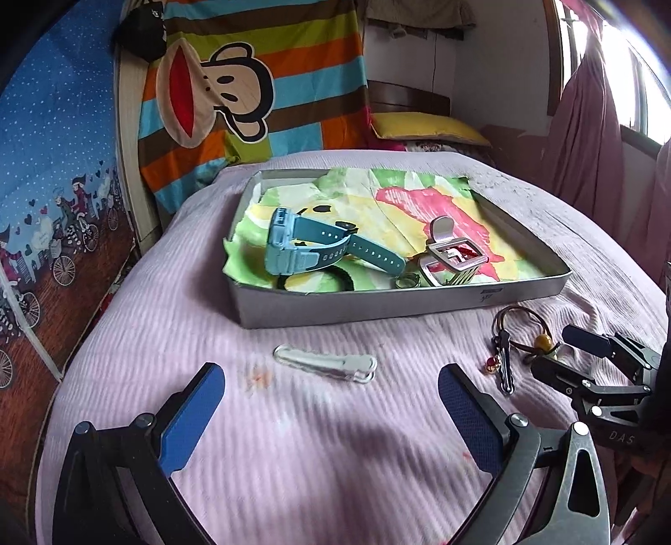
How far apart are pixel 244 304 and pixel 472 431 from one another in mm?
132

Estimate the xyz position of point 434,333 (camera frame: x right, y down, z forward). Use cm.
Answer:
(7.4, 3.0, 17.5)

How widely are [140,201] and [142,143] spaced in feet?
1.00

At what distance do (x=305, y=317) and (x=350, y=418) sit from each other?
0.07m

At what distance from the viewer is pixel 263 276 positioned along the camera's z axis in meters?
0.19

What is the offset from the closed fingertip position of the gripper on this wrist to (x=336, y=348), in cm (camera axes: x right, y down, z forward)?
(0.3, 0.0, 2.5)

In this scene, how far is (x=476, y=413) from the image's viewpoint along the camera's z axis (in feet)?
0.24

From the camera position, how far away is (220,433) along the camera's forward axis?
0.10m

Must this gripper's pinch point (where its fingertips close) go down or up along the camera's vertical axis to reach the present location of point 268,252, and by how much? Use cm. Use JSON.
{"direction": "up", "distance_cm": 6.2}

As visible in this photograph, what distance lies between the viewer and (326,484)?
88 mm

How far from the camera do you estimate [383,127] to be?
3.552 feet

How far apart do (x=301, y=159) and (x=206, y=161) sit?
32.60 inches

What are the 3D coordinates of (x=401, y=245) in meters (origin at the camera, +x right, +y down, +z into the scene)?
(0.071, -0.048, 0.253)

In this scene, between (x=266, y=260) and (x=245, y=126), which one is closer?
(x=266, y=260)

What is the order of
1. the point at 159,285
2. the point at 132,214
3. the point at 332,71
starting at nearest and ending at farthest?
the point at 159,285
the point at 132,214
the point at 332,71

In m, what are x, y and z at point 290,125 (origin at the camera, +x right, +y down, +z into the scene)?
(-0.226, -0.922, 1.202)

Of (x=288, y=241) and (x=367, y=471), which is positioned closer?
(x=367, y=471)

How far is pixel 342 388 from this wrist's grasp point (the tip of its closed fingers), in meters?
0.02

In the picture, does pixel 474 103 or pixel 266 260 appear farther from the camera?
pixel 474 103

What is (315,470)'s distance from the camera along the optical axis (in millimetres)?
93

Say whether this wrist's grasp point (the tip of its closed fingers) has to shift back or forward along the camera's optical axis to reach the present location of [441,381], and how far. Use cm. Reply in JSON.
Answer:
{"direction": "back", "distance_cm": 2.6}

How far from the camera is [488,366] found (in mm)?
161

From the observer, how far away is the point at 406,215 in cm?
31.3

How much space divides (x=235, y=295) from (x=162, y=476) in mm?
110

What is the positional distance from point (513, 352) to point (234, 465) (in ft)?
0.70

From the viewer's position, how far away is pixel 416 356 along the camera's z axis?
158 millimetres

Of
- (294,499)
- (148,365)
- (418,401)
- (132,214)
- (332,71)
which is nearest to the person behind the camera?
(294,499)
